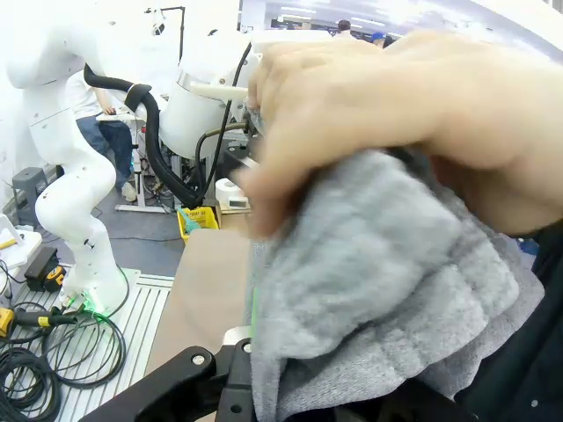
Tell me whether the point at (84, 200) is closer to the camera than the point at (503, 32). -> yes
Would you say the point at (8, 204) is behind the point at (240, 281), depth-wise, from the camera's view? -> yes
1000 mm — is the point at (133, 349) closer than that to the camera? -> yes
